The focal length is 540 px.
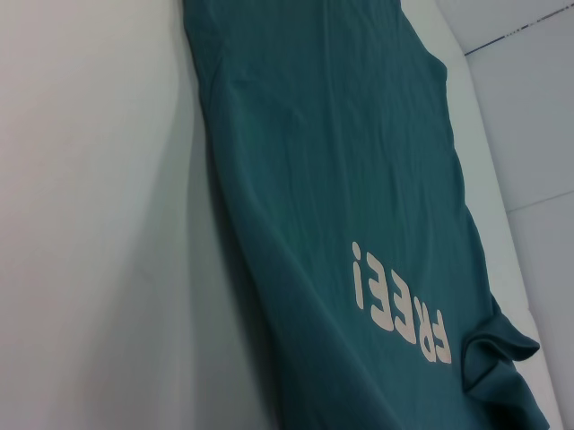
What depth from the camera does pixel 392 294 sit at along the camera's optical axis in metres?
0.410

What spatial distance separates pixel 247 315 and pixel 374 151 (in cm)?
26.6

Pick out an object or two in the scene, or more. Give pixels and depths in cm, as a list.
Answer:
- lettering (399, 304): 41.5 cm
- table (90, 224): 19.5 cm
- blue shirt (342, 179): 39.7 cm

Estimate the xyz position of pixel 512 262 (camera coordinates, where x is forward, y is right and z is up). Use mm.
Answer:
(900, 377, -73)

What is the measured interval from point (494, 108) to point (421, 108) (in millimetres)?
511

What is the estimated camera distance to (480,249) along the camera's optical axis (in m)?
0.665

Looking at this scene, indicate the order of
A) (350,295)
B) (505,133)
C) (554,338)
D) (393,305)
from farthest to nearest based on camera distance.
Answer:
(505,133) > (554,338) > (393,305) > (350,295)

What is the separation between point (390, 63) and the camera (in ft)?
2.043

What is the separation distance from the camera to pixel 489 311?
617 mm

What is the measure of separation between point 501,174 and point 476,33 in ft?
1.039

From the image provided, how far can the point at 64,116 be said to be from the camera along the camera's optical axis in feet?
0.658

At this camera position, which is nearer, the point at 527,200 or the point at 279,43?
the point at 279,43

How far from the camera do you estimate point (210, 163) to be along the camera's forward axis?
0.269 metres

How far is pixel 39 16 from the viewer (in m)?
0.206

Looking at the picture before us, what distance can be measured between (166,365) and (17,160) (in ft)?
0.291

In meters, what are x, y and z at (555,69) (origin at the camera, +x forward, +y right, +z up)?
(1.066, 0.529, 0.289)

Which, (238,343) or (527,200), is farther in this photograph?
(527,200)

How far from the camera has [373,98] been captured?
20.68 inches
